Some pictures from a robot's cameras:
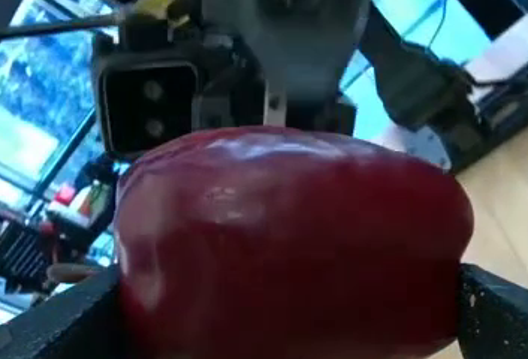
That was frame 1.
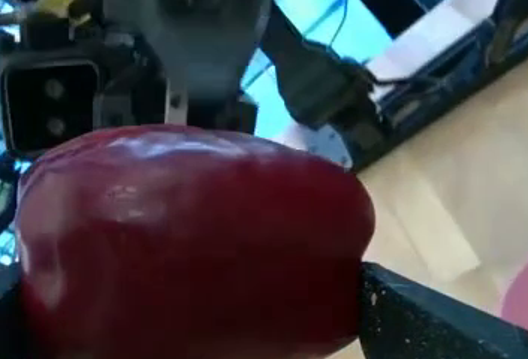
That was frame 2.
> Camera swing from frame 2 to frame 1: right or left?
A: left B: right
A: left
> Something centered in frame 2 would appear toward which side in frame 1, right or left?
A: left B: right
B: right
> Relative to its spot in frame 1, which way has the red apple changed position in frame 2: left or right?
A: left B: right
A: left
